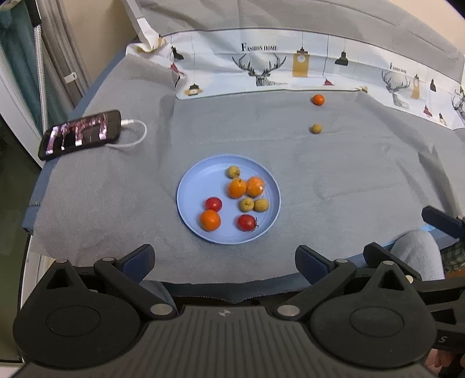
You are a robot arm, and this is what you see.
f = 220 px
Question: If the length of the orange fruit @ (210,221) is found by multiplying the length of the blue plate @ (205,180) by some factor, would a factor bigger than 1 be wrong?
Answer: Yes

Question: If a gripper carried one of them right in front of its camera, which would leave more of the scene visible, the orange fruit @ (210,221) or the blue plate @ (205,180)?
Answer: The orange fruit

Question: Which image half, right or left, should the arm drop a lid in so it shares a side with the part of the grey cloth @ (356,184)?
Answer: Right

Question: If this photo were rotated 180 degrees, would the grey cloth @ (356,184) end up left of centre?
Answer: Yes

